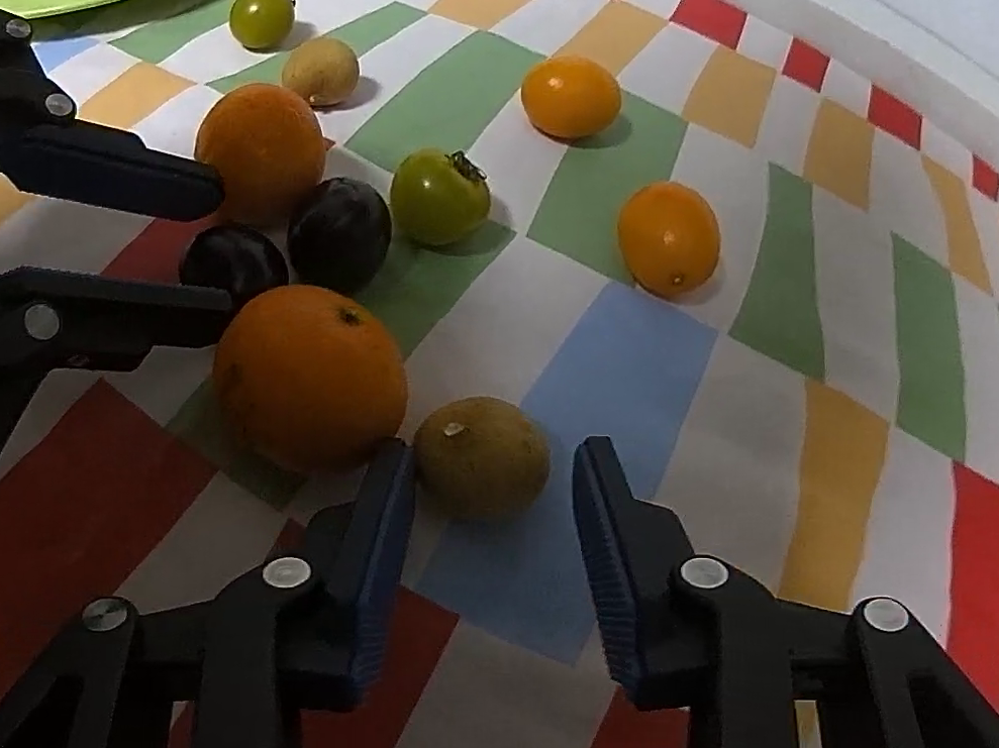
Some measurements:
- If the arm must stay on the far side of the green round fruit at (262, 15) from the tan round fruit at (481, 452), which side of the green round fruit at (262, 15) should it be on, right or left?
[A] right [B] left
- [B]
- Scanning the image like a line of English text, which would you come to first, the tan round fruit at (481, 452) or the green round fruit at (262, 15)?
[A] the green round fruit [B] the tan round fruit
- [A]
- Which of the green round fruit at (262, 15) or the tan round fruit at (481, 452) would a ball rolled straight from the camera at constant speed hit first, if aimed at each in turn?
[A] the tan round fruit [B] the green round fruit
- [A]
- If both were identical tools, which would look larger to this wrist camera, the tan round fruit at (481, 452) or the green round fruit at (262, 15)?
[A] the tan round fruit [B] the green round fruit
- [A]
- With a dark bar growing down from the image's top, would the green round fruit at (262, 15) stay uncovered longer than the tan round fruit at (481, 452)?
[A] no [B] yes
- [A]
